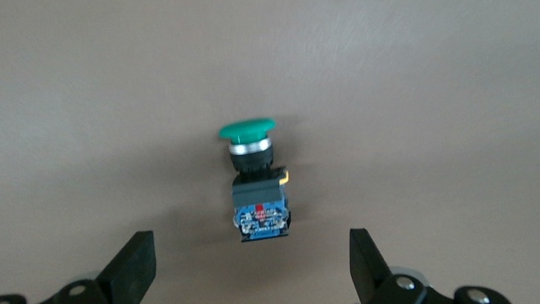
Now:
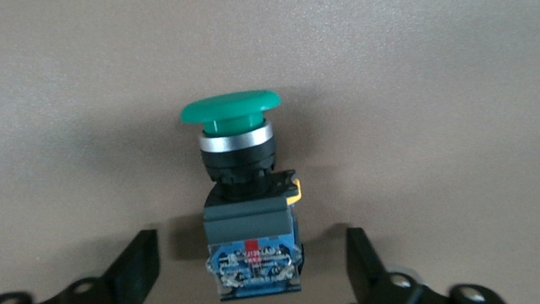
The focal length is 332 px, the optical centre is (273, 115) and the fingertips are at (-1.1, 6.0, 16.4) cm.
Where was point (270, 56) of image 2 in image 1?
[270, 96]
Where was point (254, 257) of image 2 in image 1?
[261, 215]
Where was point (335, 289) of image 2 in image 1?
[312, 240]
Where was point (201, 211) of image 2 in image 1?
[230, 188]
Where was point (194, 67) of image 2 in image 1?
[223, 104]
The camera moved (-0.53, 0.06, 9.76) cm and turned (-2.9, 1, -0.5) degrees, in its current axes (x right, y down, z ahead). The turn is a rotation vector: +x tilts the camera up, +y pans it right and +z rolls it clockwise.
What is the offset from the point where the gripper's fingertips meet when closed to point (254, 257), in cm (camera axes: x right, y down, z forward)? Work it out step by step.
In image 1: (261, 215)
Lens distortion: small
With the camera's turn undone = (261, 215) rotated by (2.9, -1, 0.5) degrees = (255, 197)
Shift in y = 197 - 257 = -60 px
Pixels from centre = 197 - 115 = 82 px
Depth = (focal length * move down - pixels from centre * move ahead) / shift = (332 * 0.06 - 82 * 9.76) / (-60) = (19.92 - 800.32) / (-60) = -780.4 / (-60) = 13.0 cm
Right of the camera = (x - centre x) * depth / focal length = (254 - 273) * 13.0 / 332 = -0.7 cm
Down from the camera = (y - centre y) * depth / focal length = (257 - 115) * 13.0 / 332 = 5.6 cm
From the fingertips = (right, down, depth) - fingertips = (-0.7, 5.6, 13.0) - (-1.1, 6.0, 16.4) = (0.4, -0.4, -3.4) cm
Would closing now pinch that exact spot? maybe
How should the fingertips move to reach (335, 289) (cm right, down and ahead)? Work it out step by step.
In image 1: (312, 240)
Lens distortion: small
With the camera's turn undone = (312, 240) rotated by (2.9, -1, 0.5) degrees = (305, 221)
Shift in y = 221 - 289 = -68 px
Pixels from centre = 221 - 115 = 106 px
Depth = (focal length * move down - pixels from centre * move ahead) / shift = (332 * 0.06 - 106 * 9.76) / (-68) = (19.92 - 1034.56) / (-68) = -1014.64 / (-68) = 14.9 cm
Right of the camera = (x - centre x) * depth / focal length = (335 - 273) * 14.9 / 332 = 2.8 cm
Down from the camera = (y - centre y) * depth / focal length = (289 - 115) * 14.9 / 332 = 7.8 cm
From the fingertips = (right, down, depth) - fingertips = (2.8, 7.8, 14.9) - (-1.1, 6.0, 16.4) = (3.9, 1.8, -1.5) cm
Would closing now pinch that exact spot? maybe
